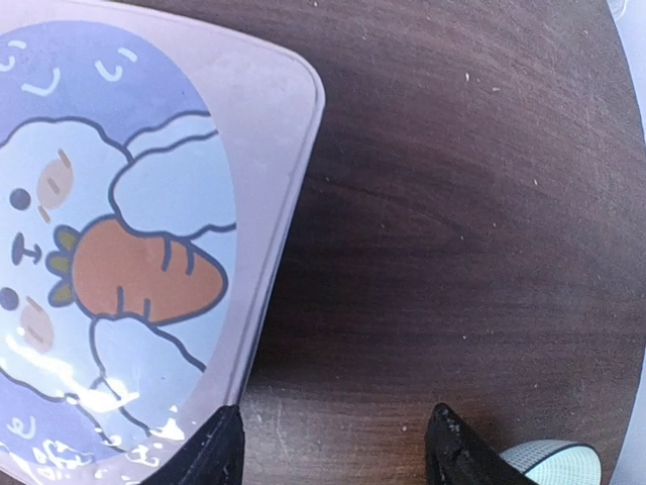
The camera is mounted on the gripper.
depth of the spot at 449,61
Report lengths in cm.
19.2 cm.
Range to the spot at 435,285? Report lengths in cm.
17.4 cm.
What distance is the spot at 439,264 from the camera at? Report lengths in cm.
17.5 cm.
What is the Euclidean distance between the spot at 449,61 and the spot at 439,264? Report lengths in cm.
13.1 cm.
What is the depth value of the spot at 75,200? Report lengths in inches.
3.2 in.
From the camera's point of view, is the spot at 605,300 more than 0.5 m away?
No.
